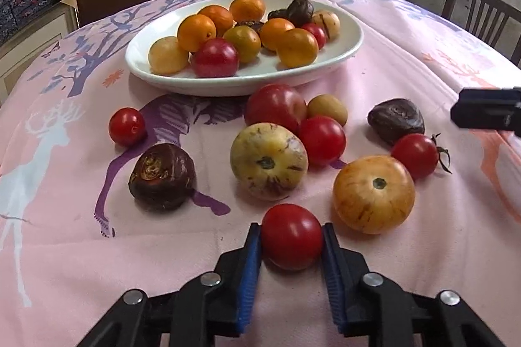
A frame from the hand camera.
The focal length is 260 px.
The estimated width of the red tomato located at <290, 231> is 27 mm.
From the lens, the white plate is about 171 mm away.
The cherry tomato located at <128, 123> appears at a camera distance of 157 mm.
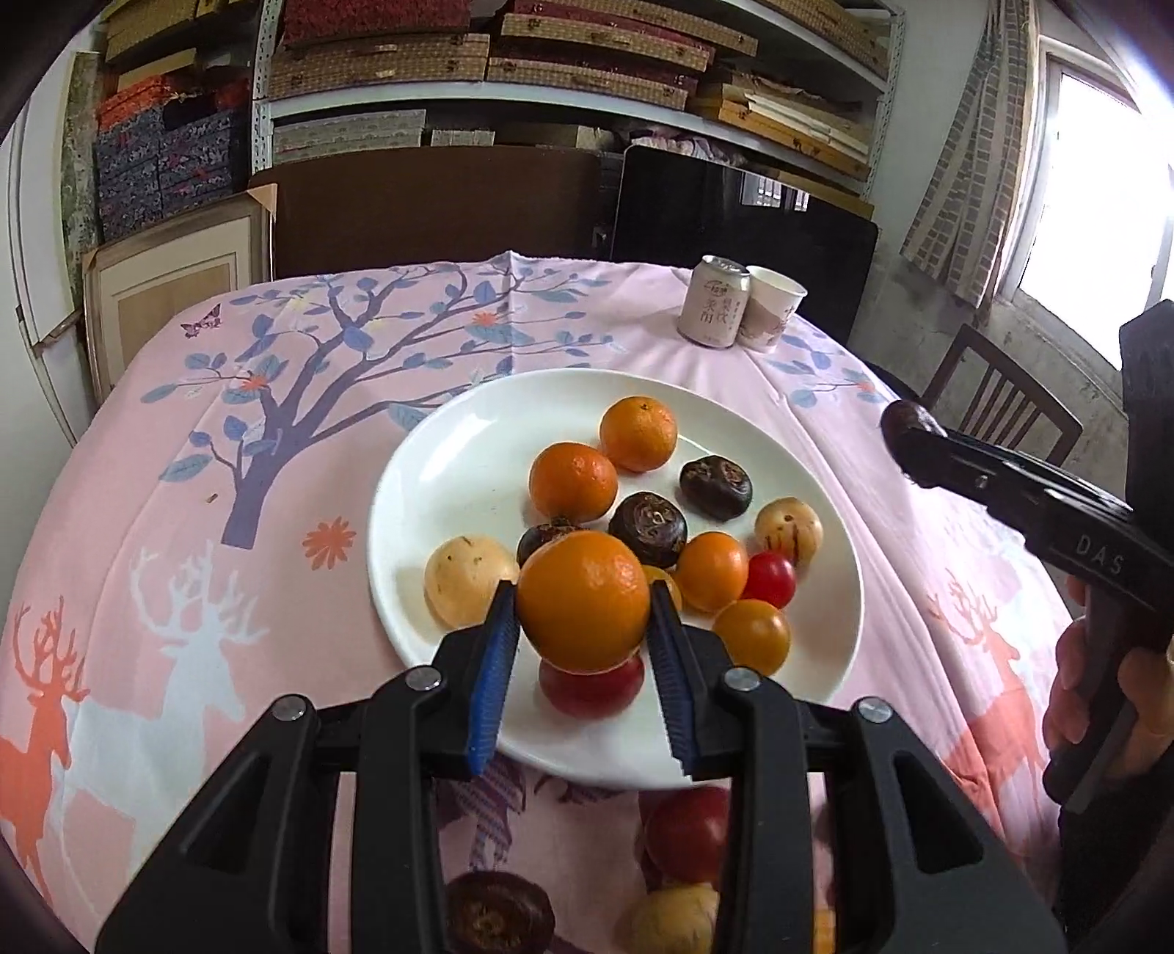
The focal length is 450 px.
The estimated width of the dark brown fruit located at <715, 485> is 45 mm.
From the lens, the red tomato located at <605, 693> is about 149 mm away.
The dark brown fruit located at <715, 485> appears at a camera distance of 252 mm.
